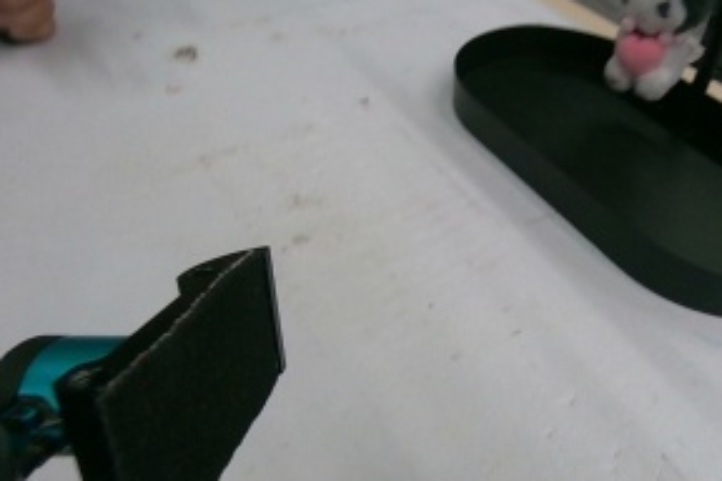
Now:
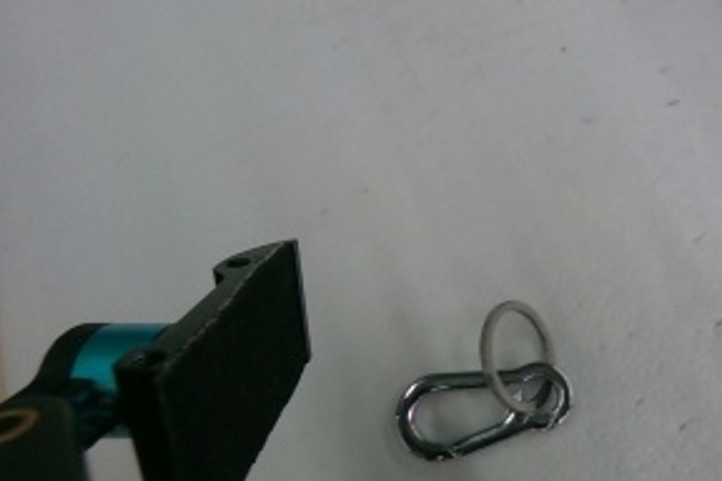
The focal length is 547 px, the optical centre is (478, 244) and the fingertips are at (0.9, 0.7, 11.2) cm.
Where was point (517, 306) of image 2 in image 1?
out of view
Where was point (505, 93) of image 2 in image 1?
[390, 346]
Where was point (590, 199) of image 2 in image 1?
[465, 417]
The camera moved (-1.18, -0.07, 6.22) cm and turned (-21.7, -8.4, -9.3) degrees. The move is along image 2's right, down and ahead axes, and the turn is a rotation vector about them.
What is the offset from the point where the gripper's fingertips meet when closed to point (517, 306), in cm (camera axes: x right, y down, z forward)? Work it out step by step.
In image 1: out of view, so can't triangulate
Estimated depth ~ 16.3 cm
Right of the camera = (x - centre x) * depth / focal length = (517 - 478) * 16.3 / 547 = 1.2 cm
Down from the camera = (y - centre y) * depth / focal length = (306 - 244) * 16.3 / 547 = 1.8 cm
From the fingertips = (right, down, depth) - fingertips = (1.2, 1.8, 16.3) - (0.9, 0.7, 11.2) = (0.3, 1.1, 5.1) cm
Between the fingers? no
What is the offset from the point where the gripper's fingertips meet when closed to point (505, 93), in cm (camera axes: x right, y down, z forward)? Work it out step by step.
In image 1: (390, 346)
Lens distortion: small
Corrected for the turn = (390, 346) rotated by (21.7, 8.4, 9.3) degrees = (473, 128)
Parallax in y = 128 - 93 = 35 px
Pixels from centre = 128 - 244 = -116 px
Depth = (focal length * move down - pixels from centre * move ahead) / parallax = (547 * (-0.07) - (-116) * 6.22) / 35 = (-38.29 - (-721.52)) / 35 = 683.23 / 35 = 19.5 cm
Right of the camera = (x - centre x) * depth / focal length = (505 - 478) * 19.5 / 547 = 1.0 cm
Down from the camera = (y - centre y) * depth / focal length = (93 - 244) * 19.5 / 547 = -5.4 cm
From the fingertips = (right, down, depth) - fingertips = (1.0, -5.4, 19.5) - (0.9, 0.7, 11.2) = (0.1, -6.1, 8.3) cm
Between the fingers? no
